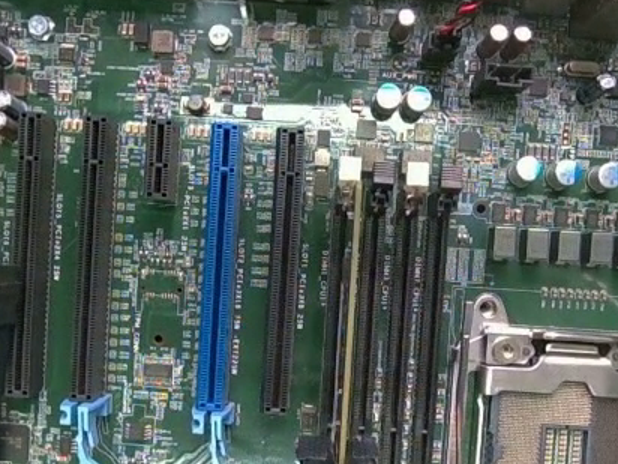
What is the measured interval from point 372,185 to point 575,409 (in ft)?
0.328

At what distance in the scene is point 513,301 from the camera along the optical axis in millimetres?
194

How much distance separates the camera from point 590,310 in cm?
19.4

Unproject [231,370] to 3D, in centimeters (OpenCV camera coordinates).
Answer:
(-2.5, 4.6, 19.2)

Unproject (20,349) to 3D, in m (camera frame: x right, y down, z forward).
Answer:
(-0.092, 0.037, 0.184)

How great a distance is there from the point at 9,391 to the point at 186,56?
0.123m

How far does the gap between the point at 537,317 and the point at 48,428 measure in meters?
0.167

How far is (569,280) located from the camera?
0.638 feet

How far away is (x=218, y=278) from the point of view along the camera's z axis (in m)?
0.187

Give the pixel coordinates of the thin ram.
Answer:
[351, 344]

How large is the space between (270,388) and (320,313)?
29 mm

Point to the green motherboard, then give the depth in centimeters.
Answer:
(188,134), 19.6 centimeters

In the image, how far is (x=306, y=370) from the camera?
0.192 meters

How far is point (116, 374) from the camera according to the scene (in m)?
0.192

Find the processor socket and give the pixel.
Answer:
(572, 440)

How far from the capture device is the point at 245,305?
0.194 metres

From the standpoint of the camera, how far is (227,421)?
0.186 metres
